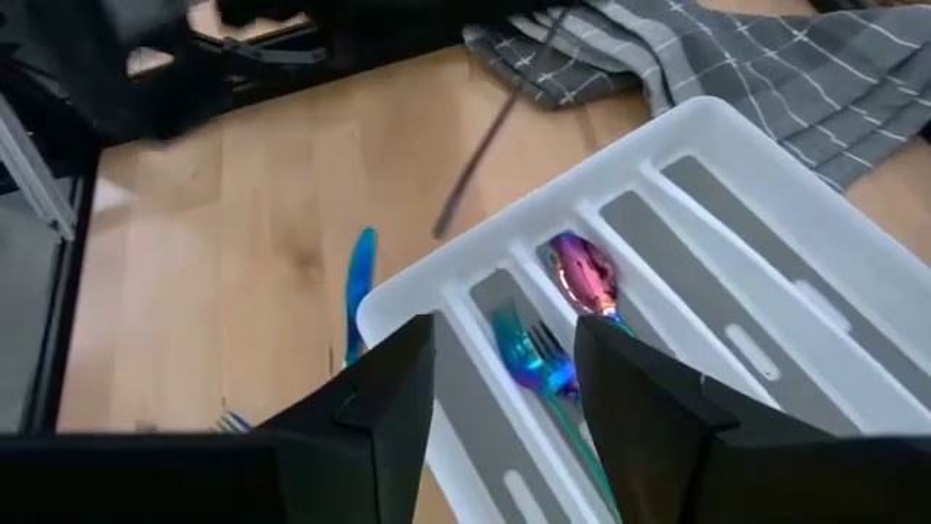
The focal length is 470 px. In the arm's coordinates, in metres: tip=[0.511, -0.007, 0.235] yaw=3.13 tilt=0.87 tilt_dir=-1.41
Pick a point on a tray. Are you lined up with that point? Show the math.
Tray: pixel (538, 357)
Where the gripper would land if lowered vertically: (547, 447)
Error right in the image: about -0.002 m
Error up in the image: about 0.057 m
Image right, in the arm's axes = (cos(yaw), sin(yaw)) = (cos(3.13), sin(3.13)) = (-1.000, 0.012)
Image up, in the arm's axes = (-sin(yaw), cos(yaw)) = (-0.012, -1.000)
Move = error right * image right + error up * image up = -0.002 * (-1.000, 0.012) + 0.057 * (-0.012, -1.000) = (0.001, -0.057) m
Goal = tip + move = (0.511, -0.007) + (0.001, -0.057) = (0.512, -0.064) m
Distance to move = sqrt(0.001^2 + (-0.057)^2) = 0.057 m
Lined up (within 0.02 m)? 0.057 >= 0.02, so no
